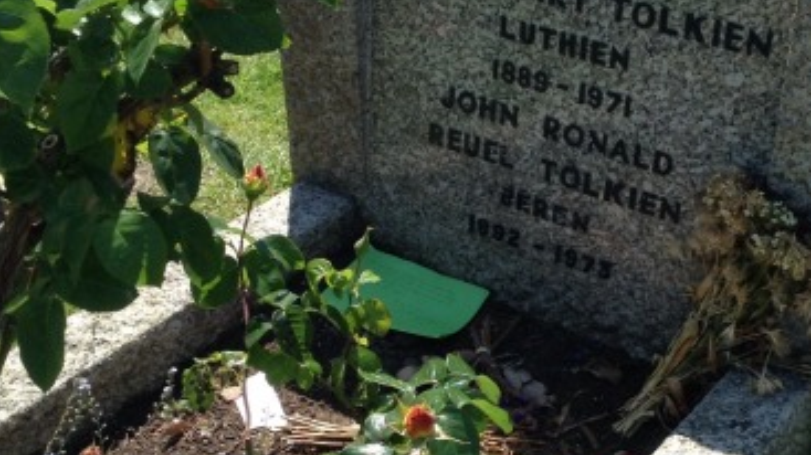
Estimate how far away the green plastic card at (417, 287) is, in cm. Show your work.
Edge pixels: (360, 261), (482, 307)
True span ≈ 32.0 cm
Apparent span = √((482 - 360)² + (307 - 261)²) = 130 px
Focal length ≈ 1520 px
Depth = focal length · true span / apparent span = 1520 · 32.0 / 130 = 374.2 cm
